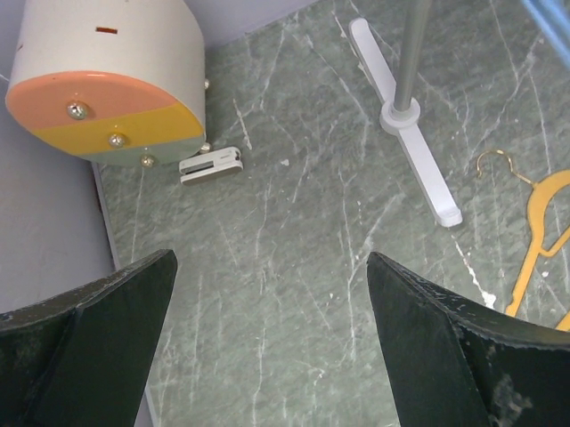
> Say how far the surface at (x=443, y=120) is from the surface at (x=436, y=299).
Approximately 0.52 meters.
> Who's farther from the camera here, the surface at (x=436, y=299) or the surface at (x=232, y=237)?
The surface at (x=232, y=237) is further.
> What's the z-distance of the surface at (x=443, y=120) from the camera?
The camera is 0.54 meters from the surface at (x=443, y=120).
